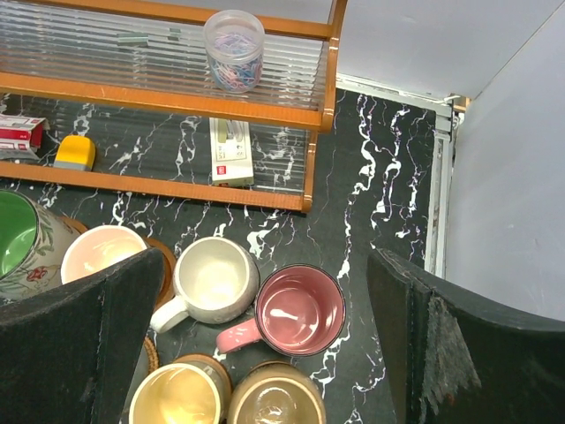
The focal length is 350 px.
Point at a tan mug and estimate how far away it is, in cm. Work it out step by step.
Location: (275, 395)
Edges: (234, 393), (319, 393)
Size in the image = 319 - 234 = 85 px
Physical size ≈ 8.3 cm
Distance = focal length × physical size / size in the image = 350 × 8.3 / 85 = 34.2 cm
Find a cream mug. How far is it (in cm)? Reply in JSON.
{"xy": [216, 274], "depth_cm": 44.2}
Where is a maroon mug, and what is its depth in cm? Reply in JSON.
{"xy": [298, 320], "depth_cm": 43.7}
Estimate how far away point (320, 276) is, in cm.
34.9
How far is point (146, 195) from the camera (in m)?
0.49
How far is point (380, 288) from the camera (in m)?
0.13
